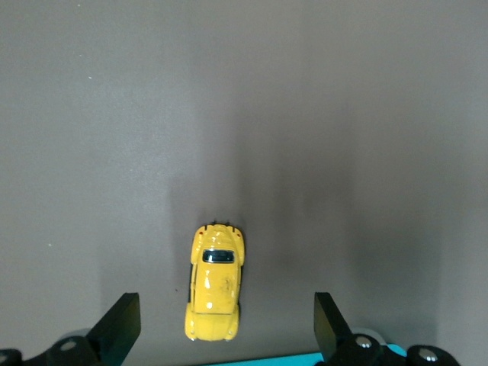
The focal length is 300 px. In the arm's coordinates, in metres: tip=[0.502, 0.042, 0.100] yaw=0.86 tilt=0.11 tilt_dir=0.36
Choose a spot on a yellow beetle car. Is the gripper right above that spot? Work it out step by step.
Yellow beetle car: at (217, 249)
Going straight down, the gripper lands at: (224, 248)
Gap right in the picture ≈ -0.005 m
Gap up in the picture ≈ 0.000 m
Picture right, in the arm's axes = (cos(yaw), sin(yaw)) = (cos(0.86), sin(0.86)) = (0.652, 0.758)
Picture up, in the arm's axes = (-sin(yaw), cos(yaw)) = (-0.758, 0.652)
Move = gap right × picture right + gap up × picture up = -0.005 × (0.652, 0.758) + 0.000 × (-0.758, 0.652) = (-0.003, -0.004) m
New position = tip + move = (0.502, 0.042) + (-0.003, -0.004) = (0.499, 0.038) m
Length of the move = √((-0.003)² + (-0.004)²) = 0.005 m
Lined up (within 0.02 m)? 0.005 < 0.02, so yes
